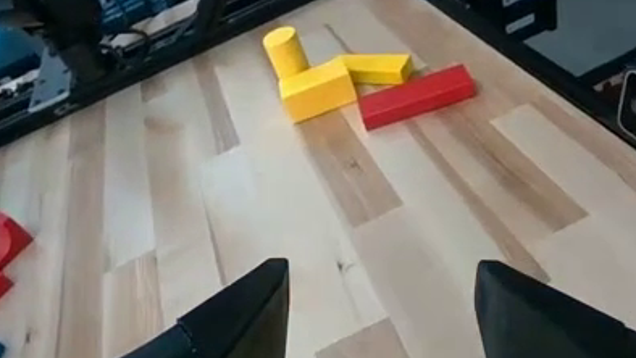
- Can you tell how far the point at 15,105 is from the camera?
- The depth is 0.649 m.
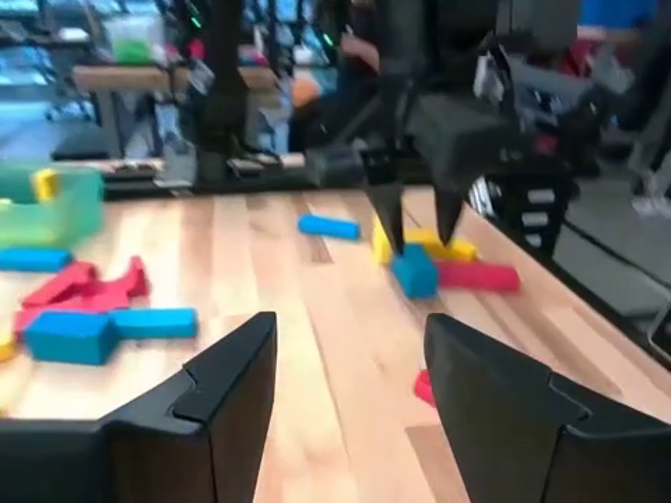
- Can you tell how far the point at 471,322 is from the camera?
- The depth is 0.421 m.
